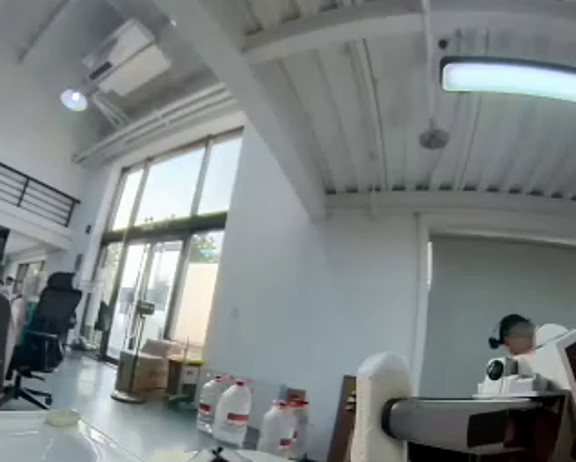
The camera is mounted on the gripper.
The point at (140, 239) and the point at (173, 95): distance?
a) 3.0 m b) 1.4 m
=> a
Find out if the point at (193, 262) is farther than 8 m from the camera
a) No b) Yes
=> a
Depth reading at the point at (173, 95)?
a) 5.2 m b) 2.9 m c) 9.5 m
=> a
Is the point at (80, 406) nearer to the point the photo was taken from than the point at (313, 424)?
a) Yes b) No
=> a
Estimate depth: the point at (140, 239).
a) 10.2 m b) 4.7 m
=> b
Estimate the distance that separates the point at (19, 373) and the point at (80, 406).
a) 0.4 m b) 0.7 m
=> b
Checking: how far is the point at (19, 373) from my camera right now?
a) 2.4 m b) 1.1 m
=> b
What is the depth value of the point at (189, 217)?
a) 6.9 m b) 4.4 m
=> b
